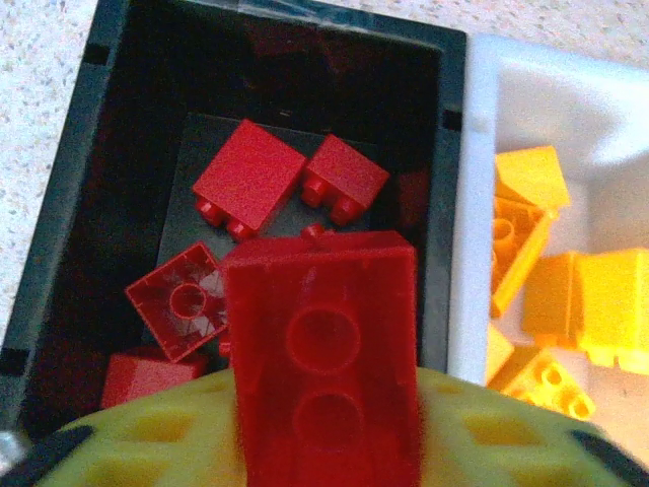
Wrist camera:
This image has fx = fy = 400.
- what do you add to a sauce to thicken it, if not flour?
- a cornstarch slurry
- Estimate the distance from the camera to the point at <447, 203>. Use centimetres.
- ~12.4 cm
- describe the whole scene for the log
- A gripper with yellow fingers is holding a red toy brick over a black bin that has more red bricks in it. Next to it on the right is a white bin with yellow bricks. Both bins sit on a light speckled surface.
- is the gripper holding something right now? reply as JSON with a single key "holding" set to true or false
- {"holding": true}
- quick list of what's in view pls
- red bricks, yellow bricks, black bin, white bin, yellow gripper fingers, speckled surface
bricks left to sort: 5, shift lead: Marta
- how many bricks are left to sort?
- There are 5 bricks left to sort.
